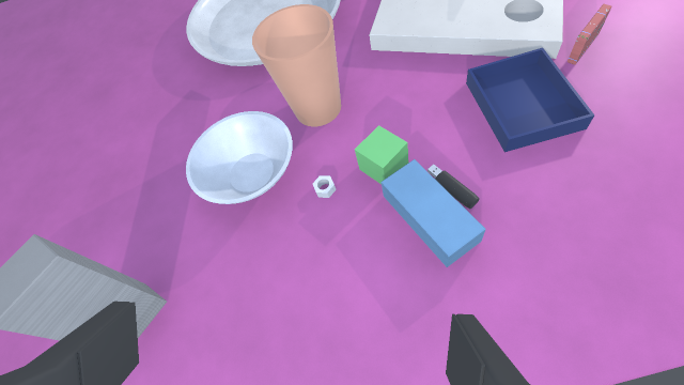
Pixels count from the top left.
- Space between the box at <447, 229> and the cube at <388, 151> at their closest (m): 0.006
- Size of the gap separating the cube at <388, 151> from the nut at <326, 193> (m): 0.030
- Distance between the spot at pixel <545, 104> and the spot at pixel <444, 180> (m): 0.138
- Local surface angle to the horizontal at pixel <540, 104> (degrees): 0
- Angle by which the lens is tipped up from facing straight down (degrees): 31
